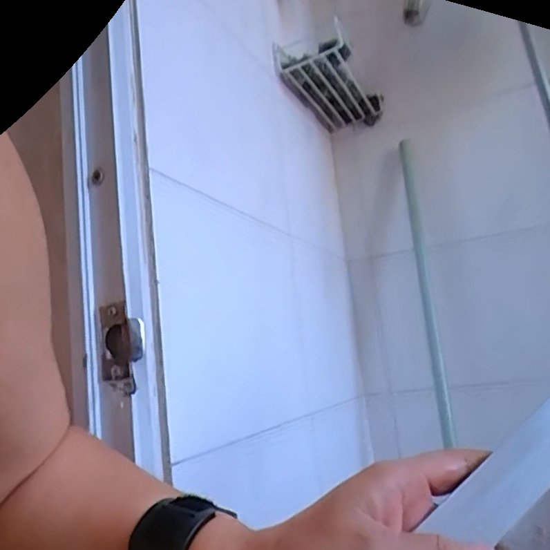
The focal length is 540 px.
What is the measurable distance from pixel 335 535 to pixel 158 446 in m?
0.230

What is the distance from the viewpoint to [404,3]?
107.2 cm

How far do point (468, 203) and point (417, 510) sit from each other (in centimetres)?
87.5

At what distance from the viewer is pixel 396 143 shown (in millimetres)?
1001

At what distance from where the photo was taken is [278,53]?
0.843 meters

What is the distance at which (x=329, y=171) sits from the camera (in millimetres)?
1029

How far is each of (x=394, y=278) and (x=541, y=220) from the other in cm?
25.9

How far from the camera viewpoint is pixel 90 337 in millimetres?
443

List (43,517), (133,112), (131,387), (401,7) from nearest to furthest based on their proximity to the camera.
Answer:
(43,517), (131,387), (133,112), (401,7)

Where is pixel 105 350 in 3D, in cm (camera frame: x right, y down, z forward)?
(-13.9, 6.2, 43.8)

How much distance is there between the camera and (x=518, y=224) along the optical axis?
878 mm

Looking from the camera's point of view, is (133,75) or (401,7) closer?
(133,75)

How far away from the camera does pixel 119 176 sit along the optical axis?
0.452 metres

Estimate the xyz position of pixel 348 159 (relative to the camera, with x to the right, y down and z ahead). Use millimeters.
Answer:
(144, -224, 1045)

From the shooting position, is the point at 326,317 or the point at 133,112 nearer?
the point at 133,112

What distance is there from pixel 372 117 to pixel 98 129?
25.71 inches

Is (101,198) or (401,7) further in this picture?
(401,7)

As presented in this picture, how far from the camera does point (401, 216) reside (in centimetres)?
98.4

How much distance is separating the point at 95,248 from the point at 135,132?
0.108 metres

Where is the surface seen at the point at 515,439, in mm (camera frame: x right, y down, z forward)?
(122, 83, 273)

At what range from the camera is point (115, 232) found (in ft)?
1.475

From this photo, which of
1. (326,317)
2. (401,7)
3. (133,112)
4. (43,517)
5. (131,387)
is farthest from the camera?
(401,7)

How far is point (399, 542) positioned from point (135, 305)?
284 mm
